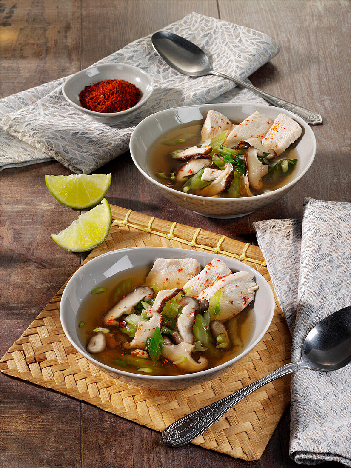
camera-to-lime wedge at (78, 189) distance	58.0 cm
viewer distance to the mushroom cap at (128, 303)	47.6 cm
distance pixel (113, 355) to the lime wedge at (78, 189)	18.4 cm
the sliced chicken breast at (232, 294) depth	46.8 cm
